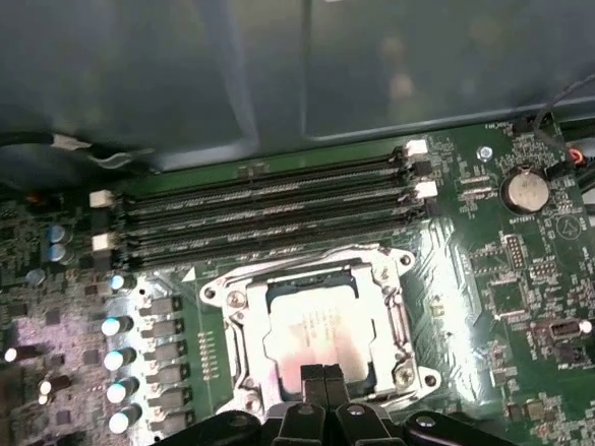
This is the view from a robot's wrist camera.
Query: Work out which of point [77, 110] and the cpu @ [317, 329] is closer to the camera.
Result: point [77, 110]
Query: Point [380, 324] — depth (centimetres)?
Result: approximately 18.2 cm
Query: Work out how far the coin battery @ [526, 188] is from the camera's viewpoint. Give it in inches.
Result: approximately 7.7 in
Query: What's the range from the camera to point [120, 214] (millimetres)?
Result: approximately 186 mm
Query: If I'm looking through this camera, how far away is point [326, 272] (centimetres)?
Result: approximately 18.8 cm
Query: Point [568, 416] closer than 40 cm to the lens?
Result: yes
